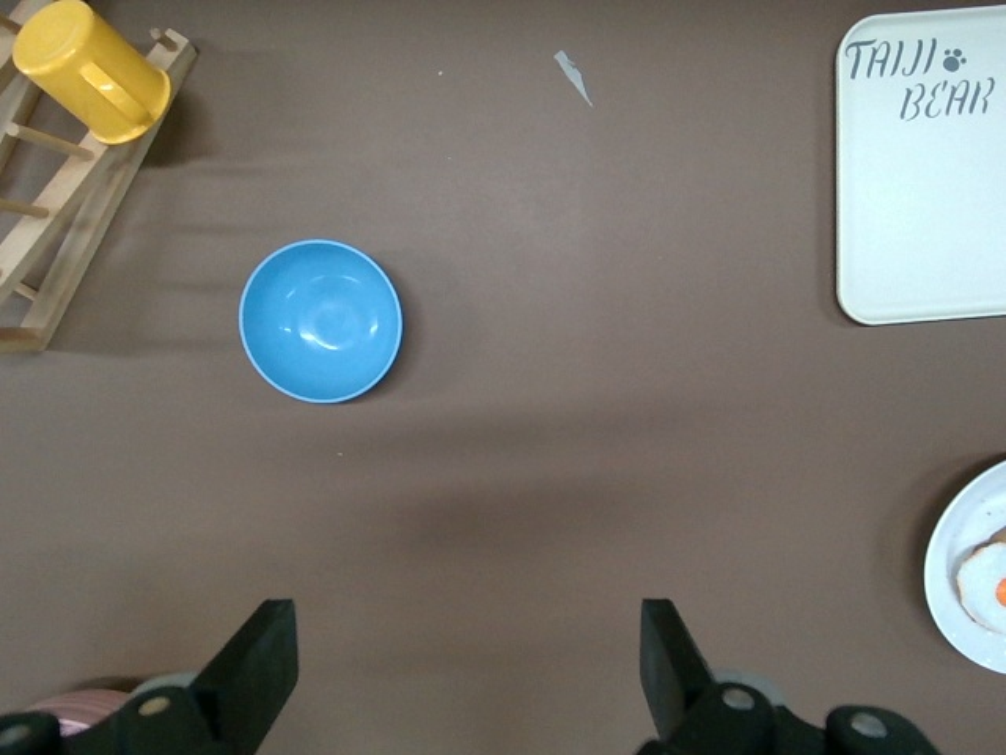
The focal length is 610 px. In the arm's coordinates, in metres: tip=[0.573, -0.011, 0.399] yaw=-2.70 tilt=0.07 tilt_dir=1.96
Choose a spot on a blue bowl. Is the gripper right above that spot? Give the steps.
Blue bowl: pixel (319, 318)
Going straight down, the gripper lands at: (498, 382)
Error right in the picture ≈ -0.156 m
Error up in the picture ≈ 0.063 m
Picture right, in the arm's axes = (cos(yaw), sin(yaw)) = (cos(-2.70), sin(-2.70)) = (-0.904, -0.427)
Picture up, in the arm's axes = (-sin(yaw), cos(yaw)) = (0.427, -0.904)
Move = error right × picture right + error up × picture up = -0.156 × (-0.904, -0.427) + 0.063 × (0.427, -0.904) = (0.168, 0.010) m
Goal = tip + move = (0.573, -0.011) + (0.168, 0.010) = (0.741, -0.001) m
Length of the move = √(0.168² + 0.010²) = 0.168 m
Lined up (within 0.02 m)? 0.168 ≥ 0.02, so no
